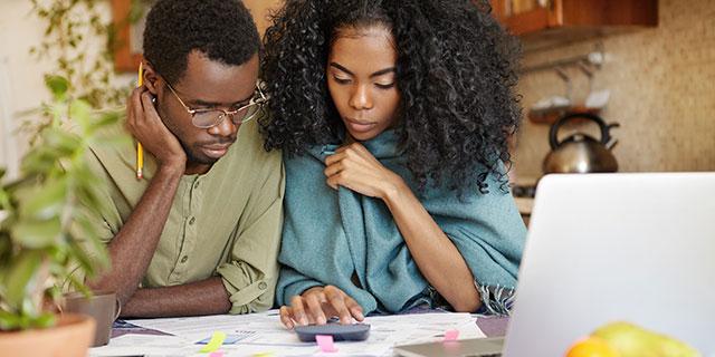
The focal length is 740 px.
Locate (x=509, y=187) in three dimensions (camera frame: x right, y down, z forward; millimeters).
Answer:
(304, 19, 1481)

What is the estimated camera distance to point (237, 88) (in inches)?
52.9

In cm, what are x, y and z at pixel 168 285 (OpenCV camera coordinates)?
(-37, 21, 144)

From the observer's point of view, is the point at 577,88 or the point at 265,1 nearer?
the point at 577,88

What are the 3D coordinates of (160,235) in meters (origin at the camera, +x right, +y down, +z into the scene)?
(-0.36, 0.11, 1.37)

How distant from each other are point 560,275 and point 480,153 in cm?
70

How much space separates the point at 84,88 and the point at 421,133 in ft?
8.80

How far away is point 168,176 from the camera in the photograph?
1355 millimetres

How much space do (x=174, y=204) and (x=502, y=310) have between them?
0.65 m

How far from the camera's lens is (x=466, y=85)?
4.59 ft

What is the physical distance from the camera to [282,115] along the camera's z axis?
1495 millimetres

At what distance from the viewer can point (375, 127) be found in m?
1.41

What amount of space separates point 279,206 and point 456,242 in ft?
1.18

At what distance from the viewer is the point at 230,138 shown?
53.8 inches

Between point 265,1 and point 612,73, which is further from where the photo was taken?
point 265,1

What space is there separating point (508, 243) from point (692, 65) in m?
1.58

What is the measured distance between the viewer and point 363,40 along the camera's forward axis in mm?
1343

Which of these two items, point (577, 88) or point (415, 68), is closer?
point (415, 68)

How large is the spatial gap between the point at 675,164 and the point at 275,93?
5.79 feet

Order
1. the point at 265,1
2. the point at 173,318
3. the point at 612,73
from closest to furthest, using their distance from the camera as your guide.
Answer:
1. the point at 173,318
2. the point at 612,73
3. the point at 265,1

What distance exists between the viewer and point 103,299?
3.41 feet

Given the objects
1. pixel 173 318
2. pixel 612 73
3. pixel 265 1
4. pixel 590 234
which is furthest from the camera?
pixel 265 1

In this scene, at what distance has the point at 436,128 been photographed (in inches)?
55.2
